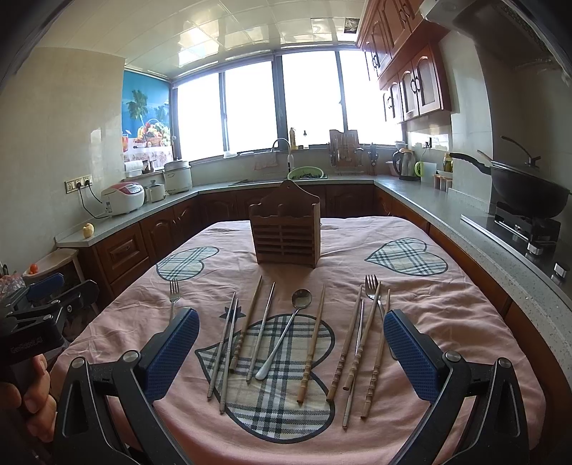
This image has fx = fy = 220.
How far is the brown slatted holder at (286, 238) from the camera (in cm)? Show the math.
Actual size ≈ 19.4 cm
Edge pixels: (284, 180), (284, 264)
Apparent size = 264 − 180 = 84 px
Depth = focal length × actual size / apparent size = 220 × 19.4 / 84 = 50.8 cm
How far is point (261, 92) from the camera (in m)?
1.968
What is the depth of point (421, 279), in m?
0.370
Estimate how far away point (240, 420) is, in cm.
17.4
